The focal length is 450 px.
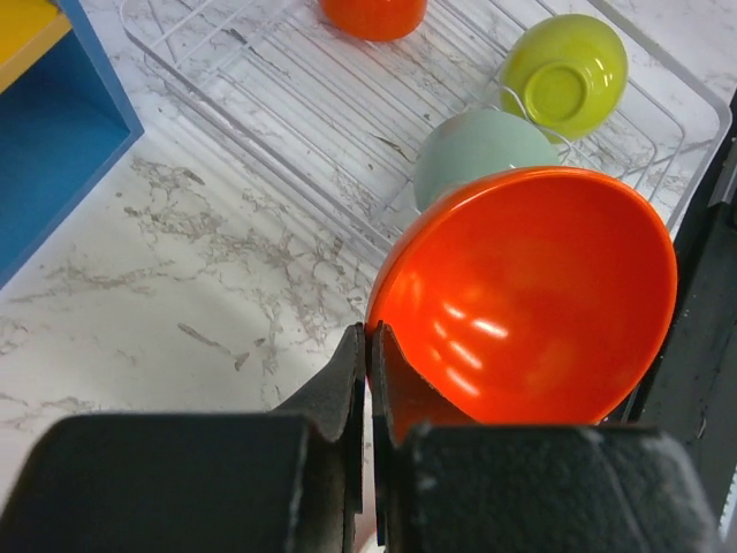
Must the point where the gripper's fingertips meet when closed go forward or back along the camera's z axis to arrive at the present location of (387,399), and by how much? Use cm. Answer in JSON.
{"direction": "back", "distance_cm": 6.4}

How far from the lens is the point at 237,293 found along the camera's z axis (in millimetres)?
375

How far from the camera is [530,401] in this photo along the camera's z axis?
7.18 inches

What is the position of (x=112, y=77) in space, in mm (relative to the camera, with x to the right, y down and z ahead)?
(-184, -141, 313)

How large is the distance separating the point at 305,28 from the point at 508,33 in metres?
0.228

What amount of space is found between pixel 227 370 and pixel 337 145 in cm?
22.5

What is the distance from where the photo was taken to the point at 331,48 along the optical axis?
1.465 ft

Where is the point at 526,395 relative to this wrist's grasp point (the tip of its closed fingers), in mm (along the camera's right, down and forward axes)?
(63, 29, 34)

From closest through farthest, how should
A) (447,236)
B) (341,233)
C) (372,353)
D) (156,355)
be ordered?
(372,353) < (447,236) < (156,355) < (341,233)

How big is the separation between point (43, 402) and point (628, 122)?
629mm

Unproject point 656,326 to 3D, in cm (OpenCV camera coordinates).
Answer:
(10.3, 1.8, 16.4)

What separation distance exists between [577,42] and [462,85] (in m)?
0.130

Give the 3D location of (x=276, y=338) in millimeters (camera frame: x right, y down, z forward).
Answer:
(-81, 50, 375)

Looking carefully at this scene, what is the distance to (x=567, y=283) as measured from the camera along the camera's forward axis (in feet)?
0.581

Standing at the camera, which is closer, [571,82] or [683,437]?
[571,82]

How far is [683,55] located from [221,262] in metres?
0.608

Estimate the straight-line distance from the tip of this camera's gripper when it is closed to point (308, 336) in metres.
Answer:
0.240

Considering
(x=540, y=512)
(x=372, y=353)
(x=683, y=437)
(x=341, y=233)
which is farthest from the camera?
(x=683, y=437)

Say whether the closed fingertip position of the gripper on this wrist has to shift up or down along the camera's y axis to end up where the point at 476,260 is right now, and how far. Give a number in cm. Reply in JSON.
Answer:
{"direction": "up", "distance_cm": 2.5}

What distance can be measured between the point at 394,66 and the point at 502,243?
352 mm

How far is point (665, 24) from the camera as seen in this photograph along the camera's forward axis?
564 mm

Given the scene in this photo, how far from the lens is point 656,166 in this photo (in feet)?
1.678

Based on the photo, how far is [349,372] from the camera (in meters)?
0.100

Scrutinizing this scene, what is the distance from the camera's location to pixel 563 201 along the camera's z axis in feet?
0.505

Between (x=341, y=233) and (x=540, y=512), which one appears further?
(x=341, y=233)

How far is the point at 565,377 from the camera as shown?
0.595 feet

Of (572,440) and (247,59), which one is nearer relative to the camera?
(572,440)
